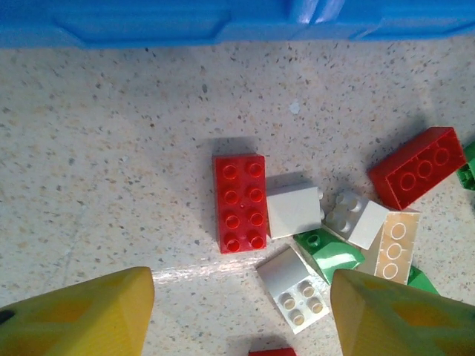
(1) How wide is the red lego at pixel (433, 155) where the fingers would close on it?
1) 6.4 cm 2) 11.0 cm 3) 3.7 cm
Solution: 3) 3.7 cm
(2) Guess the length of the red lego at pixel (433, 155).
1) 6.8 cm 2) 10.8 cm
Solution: 1) 6.8 cm
